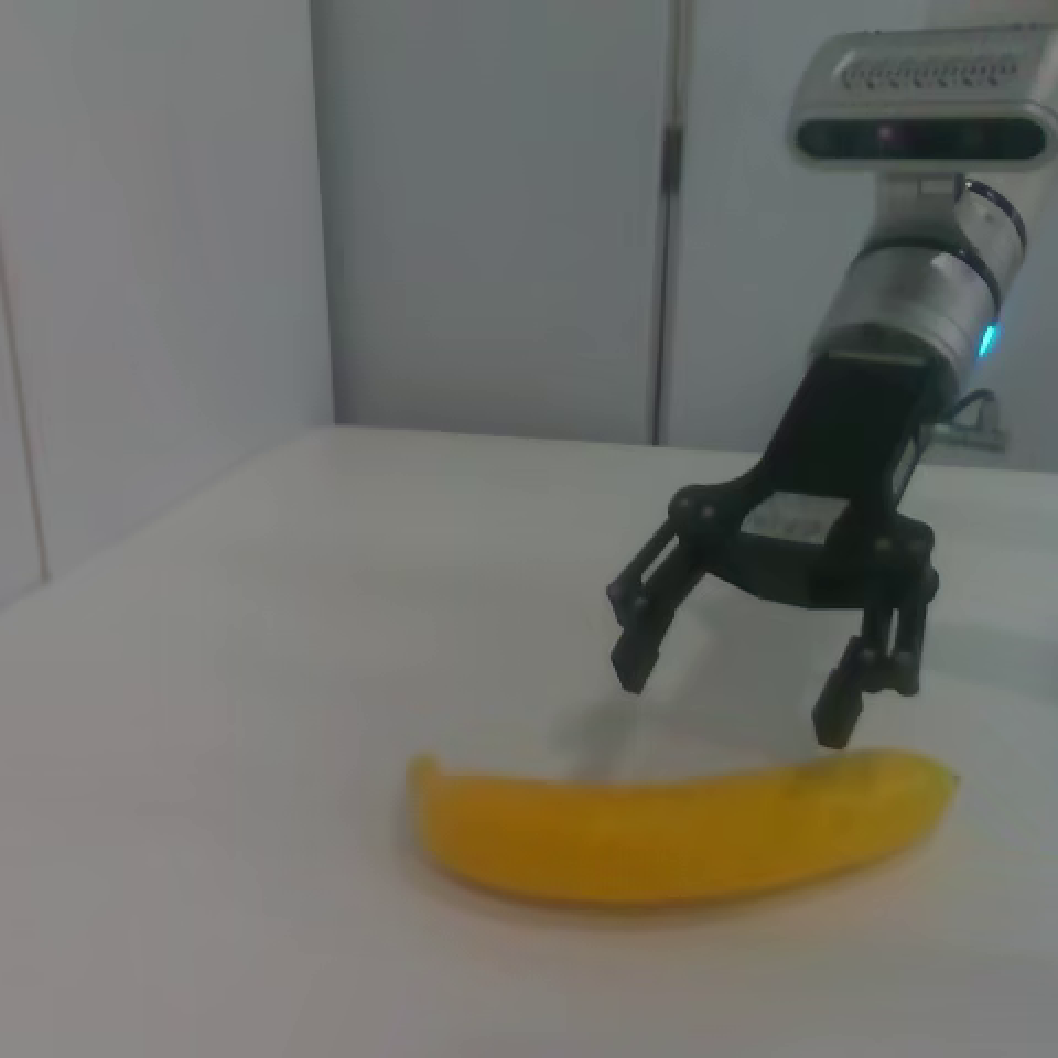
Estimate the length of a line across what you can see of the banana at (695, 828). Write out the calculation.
Real size ≈ 17.2 cm
Opposite edges: (420, 833), (936, 825)
Apparent size = √((936 − 420)² + (833 − 825)²) = 516 px
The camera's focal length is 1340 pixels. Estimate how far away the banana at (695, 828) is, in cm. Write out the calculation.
Depth = focal length × real size / apparent size = 1340 × 17.2 / 516 = 44.7 cm
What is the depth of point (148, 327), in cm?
76.7
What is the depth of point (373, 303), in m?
0.97
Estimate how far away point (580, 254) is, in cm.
90.4
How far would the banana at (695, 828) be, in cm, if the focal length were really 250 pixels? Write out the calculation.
Depth = focal length × real size / apparent size = 250 × 17.2 / 516 = 8.3 cm
